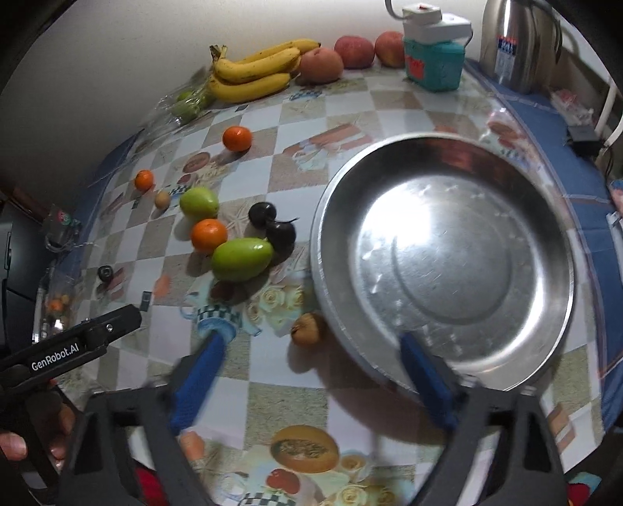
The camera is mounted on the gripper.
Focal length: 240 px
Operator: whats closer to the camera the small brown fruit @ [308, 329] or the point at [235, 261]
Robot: I'd say the small brown fruit @ [308, 329].
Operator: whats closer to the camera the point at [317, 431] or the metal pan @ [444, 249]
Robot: I'd say the point at [317, 431].
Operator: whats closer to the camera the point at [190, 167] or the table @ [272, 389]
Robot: I'd say the table @ [272, 389].
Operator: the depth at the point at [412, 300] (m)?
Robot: About 0.170 meters.
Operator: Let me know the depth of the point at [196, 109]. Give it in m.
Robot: 0.360 meters, roughly.
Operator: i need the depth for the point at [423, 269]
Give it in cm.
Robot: It's 17.5 centimeters away.
